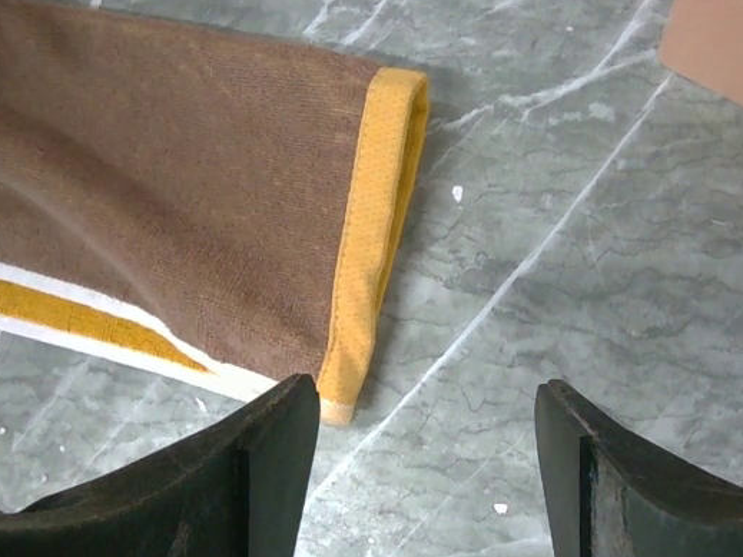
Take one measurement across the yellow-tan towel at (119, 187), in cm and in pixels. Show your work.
Real size ≈ 12.8 cm
Edge pixels: (84, 351), (156, 20)
Size in pixels = √((156 − 84)² + (351 − 20)²) = 339 px
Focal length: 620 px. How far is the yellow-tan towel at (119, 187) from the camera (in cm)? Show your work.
Depth = focal length × real size ÷ size in pixels = 620 × 12.8 ÷ 339 = 23.4 cm
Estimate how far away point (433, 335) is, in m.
0.215
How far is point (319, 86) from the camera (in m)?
0.207
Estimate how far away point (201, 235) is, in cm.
21.1
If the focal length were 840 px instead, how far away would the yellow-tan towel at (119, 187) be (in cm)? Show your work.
Depth = focal length × real size ÷ size in pixels = 840 × 12.8 ÷ 339 = 31.7 cm
